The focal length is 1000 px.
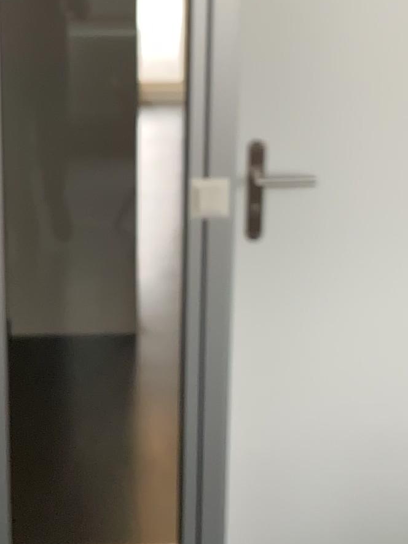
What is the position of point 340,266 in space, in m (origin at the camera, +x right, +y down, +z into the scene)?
(0.31, -0.01, 2.29)

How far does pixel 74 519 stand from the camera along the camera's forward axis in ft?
8.97

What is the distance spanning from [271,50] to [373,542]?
4.06 ft

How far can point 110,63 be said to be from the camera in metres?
3.58

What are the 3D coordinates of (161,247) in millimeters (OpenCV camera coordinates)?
(-179, -101, 4220)

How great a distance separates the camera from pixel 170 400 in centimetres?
341

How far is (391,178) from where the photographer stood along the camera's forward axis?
2227 millimetres

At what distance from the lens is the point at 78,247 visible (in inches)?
150

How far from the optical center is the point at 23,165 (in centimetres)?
371

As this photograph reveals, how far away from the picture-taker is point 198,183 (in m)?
2.14

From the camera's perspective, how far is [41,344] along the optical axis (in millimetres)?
3815

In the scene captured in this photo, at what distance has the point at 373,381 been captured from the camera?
2399 mm

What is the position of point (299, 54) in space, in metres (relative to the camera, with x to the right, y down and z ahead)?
(0.20, -0.46, 2.11)
